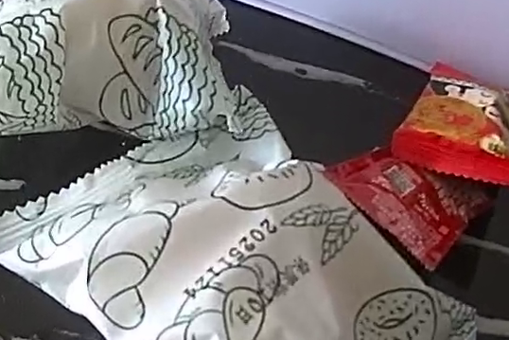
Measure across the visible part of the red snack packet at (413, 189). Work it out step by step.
Physical size ≈ 3.7 cm
Opposite edges: (372, 153), (462, 233)
Size in pixels = sqrt((462 - 372)^2 + (233 - 153)^2) = 120 px
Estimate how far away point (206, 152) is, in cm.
16.0
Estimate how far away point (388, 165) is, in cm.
17.1
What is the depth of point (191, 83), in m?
0.147
